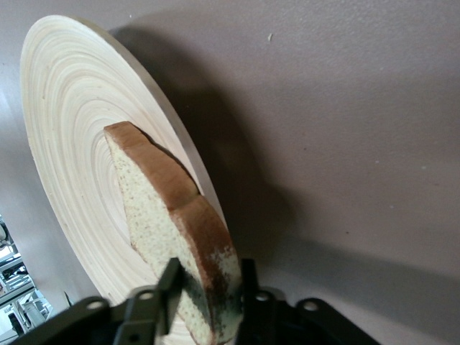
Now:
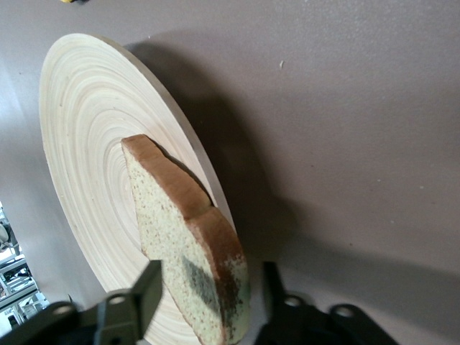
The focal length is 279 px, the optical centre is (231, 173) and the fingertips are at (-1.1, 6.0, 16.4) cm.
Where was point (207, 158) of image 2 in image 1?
[192, 144]
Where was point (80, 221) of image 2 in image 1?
[70, 219]
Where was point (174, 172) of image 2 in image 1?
[159, 159]
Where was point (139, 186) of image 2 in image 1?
[126, 176]
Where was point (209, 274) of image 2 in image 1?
[195, 268]
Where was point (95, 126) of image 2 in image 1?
[80, 119]
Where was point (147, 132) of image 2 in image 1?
[131, 120]
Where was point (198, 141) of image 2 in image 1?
[181, 126]
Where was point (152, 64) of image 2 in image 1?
[136, 48]
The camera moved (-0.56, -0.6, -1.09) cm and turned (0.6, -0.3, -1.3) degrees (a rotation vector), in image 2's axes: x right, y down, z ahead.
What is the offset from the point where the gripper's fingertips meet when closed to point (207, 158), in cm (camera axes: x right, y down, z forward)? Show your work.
Match in image 1: (192, 144)
Lens distortion: small
Corrected for the turn = (192, 144) rotated by (-0.6, 0.3, 1.3) degrees = (194, 146)
Shift in x = 194 - 207 = -13 px
Pixels from centre = 194 - 231 = -37 px
Depth = (focal length * move right - pixels from centre * move ahead) / shift = (279 * (-0.56) - (-37) * (-1.09)) / (-13) = (-156.24 - 40.33) / (-13) = -196.57 / (-13) = 15.1 cm
Right of the camera = (x - centre x) * depth / focal length = (207 - 231) * 15.1 / 279 = -1.3 cm
Down from the camera = (y - centre y) * depth / focal length = (158 - 173) * 15.1 / 279 = -0.8 cm
From the fingertips = (right, down, depth) - fingertips = (-1.3, -0.8, 15.1) - (-1.1, 6.0, 16.4) = (-0.2, -6.8, -1.3) cm
Between the fingers? no
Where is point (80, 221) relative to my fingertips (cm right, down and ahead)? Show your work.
Match in image 1: (70, 219)
Lens distortion: small
Corrected for the turn = (70, 219) rotated by (-0.6, 0.3, 1.3) degrees = (71, 218)
Shift in x = 71 - 80 = -9 px, too small to triangulate
Estimated depth ~ 34.2 cm
Right of the camera ~ -18.8 cm
Down from the camera ~ 5.9 cm
From the fingertips = (right, down, depth) - fingertips = (-18.8, 5.9, 34.2) - (-1.1, 6.0, 16.4) = (-17.7, -0.1, 17.8) cm
Between the fingers? no
